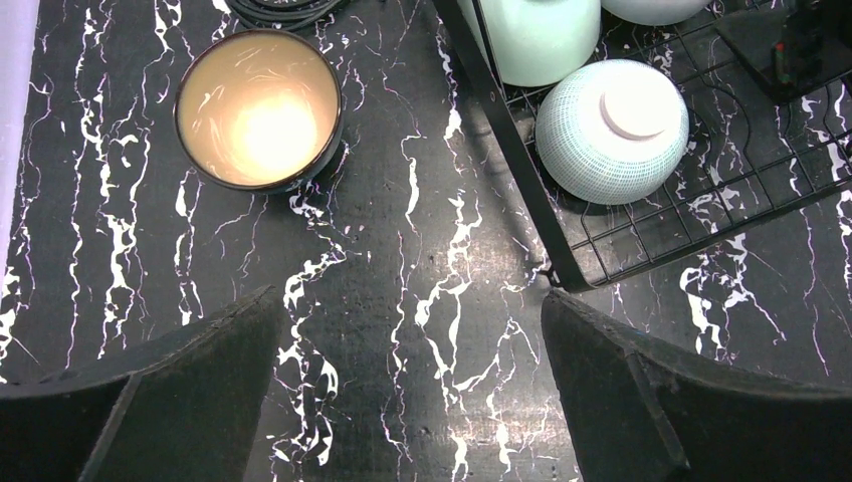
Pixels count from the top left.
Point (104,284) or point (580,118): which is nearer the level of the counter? Point (104,284)
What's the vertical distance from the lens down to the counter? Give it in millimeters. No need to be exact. Approximately 353 mm
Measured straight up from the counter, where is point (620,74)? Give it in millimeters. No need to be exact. Approximately 79 mm
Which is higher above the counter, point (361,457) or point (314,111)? Point (314,111)
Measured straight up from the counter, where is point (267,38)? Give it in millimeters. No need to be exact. Approximately 65 mm
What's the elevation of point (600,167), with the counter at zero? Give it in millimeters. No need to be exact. Approximately 62 mm
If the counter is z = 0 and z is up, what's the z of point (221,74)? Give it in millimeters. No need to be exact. Approximately 65 mm
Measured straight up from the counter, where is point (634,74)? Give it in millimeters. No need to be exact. Approximately 80 mm
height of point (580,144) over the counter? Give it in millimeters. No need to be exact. Approximately 65 mm
